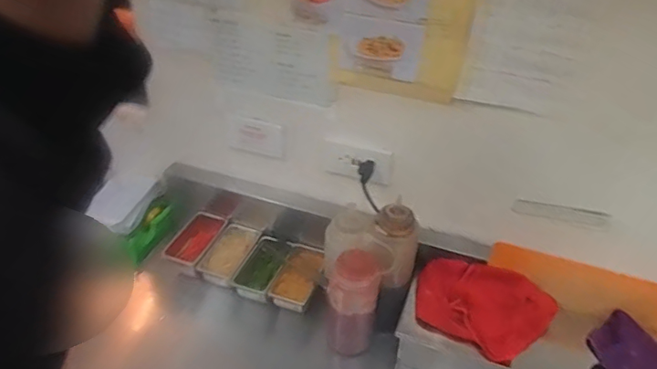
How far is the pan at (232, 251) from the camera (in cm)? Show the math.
Endpoints: (244, 226), (209, 281)
True size ≈ 12.9 cm
Size in pixels = √((244 - 209)² + (281 - 226)²) = 65 px
Focal length ≈ 520 px
Depth = focal length · true size / size in pixels = 520 · 12.9 / 65 = 103.2 cm
